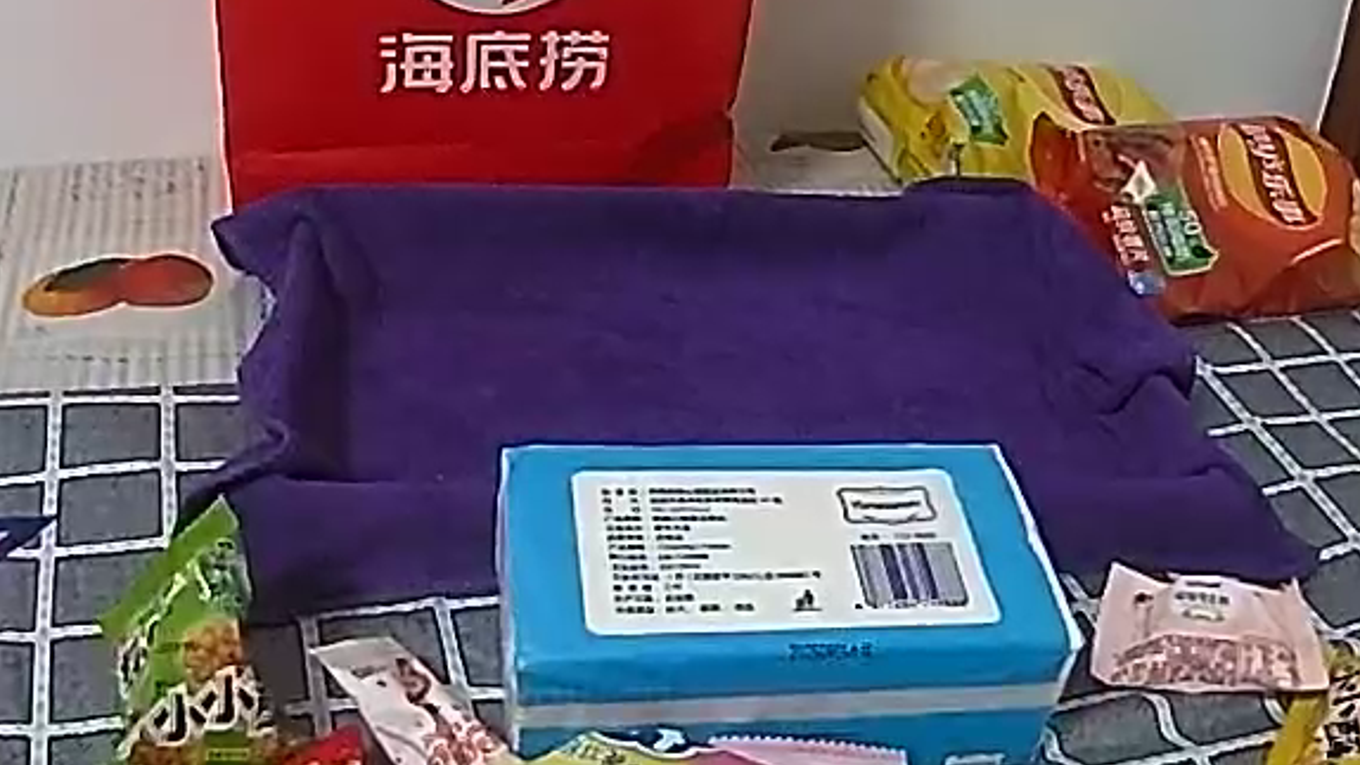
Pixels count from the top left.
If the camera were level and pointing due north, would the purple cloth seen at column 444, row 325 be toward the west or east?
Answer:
west
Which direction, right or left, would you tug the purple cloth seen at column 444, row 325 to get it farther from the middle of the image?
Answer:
left
